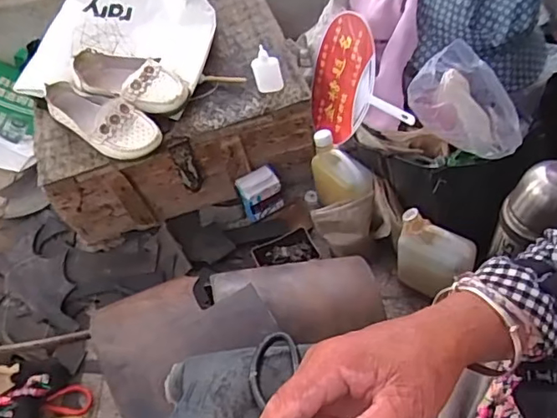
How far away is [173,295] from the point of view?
0.78m

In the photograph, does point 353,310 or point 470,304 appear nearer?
point 470,304

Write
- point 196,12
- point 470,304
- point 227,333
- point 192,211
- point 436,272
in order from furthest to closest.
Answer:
point 192,211
point 196,12
point 436,272
point 227,333
point 470,304

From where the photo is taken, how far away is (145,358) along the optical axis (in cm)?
71.7

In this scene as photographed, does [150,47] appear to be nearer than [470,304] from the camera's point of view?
No

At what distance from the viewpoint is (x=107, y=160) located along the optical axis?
2.928ft

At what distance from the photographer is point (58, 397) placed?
90.1cm

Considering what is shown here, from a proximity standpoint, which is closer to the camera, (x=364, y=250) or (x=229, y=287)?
(x=229, y=287)

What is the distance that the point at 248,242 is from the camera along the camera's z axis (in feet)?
3.23

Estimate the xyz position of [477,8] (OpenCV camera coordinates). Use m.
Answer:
(0.279, -0.282, 0.758)

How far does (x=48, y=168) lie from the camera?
0.90m

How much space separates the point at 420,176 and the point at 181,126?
0.40 metres

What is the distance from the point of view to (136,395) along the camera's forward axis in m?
0.70

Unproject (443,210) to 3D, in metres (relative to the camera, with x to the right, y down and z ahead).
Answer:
(0.250, 0.002, 0.815)

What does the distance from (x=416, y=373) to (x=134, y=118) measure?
700 mm

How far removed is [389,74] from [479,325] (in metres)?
0.59

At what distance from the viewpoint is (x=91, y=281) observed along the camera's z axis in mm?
1003

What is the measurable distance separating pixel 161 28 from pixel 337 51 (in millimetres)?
314

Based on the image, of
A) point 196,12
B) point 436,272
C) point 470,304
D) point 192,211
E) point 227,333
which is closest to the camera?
point 470,304

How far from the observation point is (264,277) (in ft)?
2.55

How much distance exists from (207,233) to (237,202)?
0.283 feet

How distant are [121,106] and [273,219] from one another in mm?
340

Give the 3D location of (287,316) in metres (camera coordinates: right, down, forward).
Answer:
(0.012, 0.146, 0.733)
